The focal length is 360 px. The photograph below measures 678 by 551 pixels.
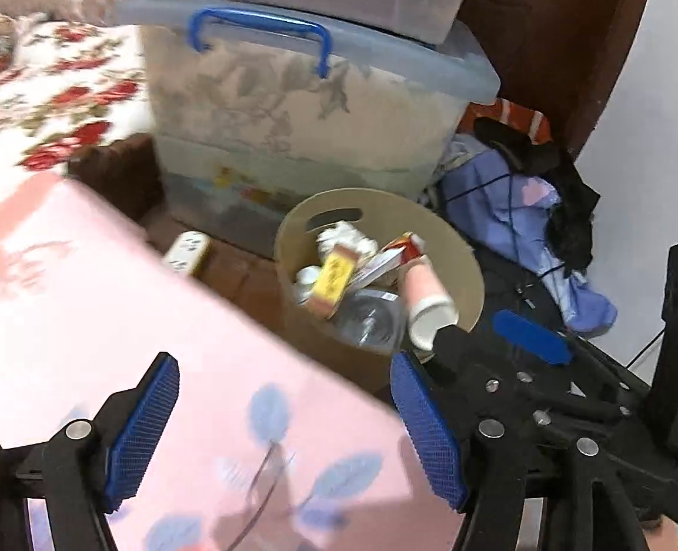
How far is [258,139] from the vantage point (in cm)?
40.9

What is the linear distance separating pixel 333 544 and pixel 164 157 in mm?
534

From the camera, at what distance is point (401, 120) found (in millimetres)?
357

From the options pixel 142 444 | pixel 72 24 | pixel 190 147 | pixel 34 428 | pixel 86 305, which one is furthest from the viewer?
pixel 72 24

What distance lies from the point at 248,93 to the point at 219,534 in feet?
1.359

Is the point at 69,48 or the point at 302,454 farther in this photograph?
the point at 69,48

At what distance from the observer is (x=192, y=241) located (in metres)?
0.545

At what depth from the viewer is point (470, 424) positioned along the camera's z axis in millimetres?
78

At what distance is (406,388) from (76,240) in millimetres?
318

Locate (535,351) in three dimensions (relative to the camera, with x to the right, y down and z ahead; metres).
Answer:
(0.129, 0.049, 0.205)

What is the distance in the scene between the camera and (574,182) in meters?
0.744

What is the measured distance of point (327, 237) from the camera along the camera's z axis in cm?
40.0

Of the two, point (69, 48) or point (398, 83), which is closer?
point (398, 83)

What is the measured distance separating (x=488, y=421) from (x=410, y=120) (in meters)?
0.344

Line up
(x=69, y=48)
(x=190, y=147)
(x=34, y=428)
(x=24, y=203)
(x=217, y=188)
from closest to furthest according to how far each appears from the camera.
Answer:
(x=34, y=428)
(x=24, y=203)
(x=190, y=147)
(x=217, y=188)
(x=69, y=48)

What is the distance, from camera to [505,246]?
66.9 centimetres

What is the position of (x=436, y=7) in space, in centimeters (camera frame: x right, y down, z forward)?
(12.4, -30.0, 31.8)

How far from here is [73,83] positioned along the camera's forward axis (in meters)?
0.612

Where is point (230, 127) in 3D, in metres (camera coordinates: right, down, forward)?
(-0.130, -0.184, 0.408)

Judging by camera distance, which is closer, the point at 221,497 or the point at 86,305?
the point at 221,497

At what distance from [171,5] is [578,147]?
3.769 feet

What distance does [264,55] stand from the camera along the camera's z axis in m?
0.327

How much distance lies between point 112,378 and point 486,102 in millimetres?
401
